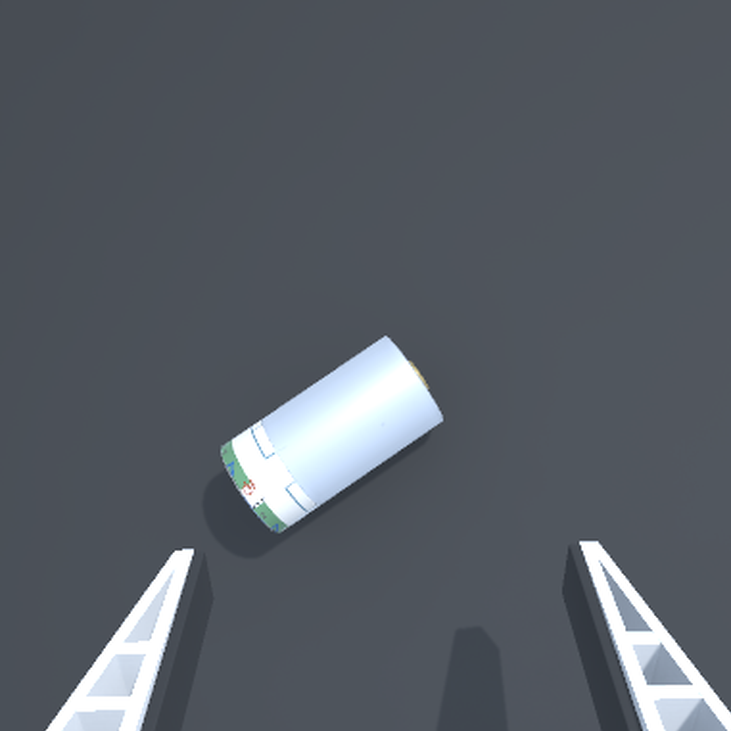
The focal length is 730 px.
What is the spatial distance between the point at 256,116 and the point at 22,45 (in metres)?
0.107

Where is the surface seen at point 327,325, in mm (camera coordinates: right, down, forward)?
(-11, -12, 211)

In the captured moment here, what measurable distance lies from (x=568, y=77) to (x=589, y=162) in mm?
32

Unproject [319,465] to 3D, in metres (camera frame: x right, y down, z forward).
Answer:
(-0.011, 0.023, 0.172)

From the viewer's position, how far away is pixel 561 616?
0.557 feet

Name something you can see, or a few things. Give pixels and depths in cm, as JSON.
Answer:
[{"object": "battery", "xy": [330, 434], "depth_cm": 17.2}]

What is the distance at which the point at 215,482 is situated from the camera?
0.658 ft

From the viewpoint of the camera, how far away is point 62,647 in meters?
0.193

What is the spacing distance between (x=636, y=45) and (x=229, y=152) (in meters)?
0.132

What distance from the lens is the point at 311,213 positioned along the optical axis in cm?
22.6

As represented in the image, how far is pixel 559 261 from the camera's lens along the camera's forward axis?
0.665 feet

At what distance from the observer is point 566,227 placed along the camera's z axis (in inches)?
8.11

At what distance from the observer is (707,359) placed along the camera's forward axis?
184mm

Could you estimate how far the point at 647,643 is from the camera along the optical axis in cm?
11.3

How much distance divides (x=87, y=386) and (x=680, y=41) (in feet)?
0.679
